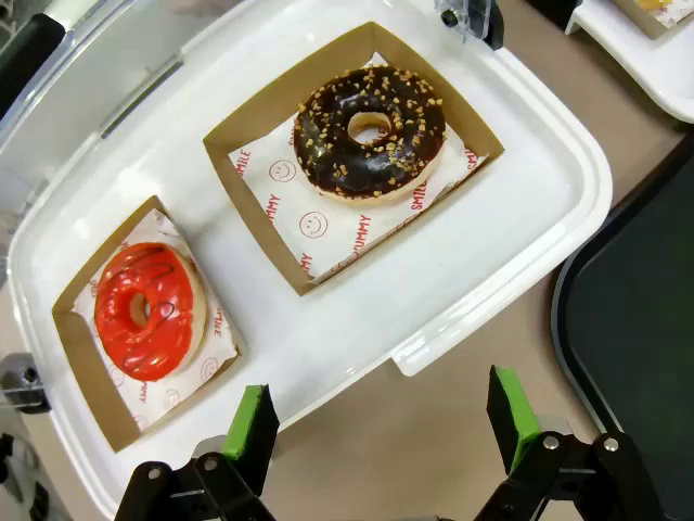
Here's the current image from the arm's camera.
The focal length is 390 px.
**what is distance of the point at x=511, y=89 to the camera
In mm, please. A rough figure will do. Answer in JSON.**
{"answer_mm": 218}

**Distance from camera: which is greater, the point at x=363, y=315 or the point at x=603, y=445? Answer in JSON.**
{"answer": "point at x=363, y=315"}

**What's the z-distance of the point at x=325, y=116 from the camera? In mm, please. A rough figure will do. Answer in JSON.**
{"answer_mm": 216}

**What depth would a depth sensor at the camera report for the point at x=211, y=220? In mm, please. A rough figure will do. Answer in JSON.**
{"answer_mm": 264}

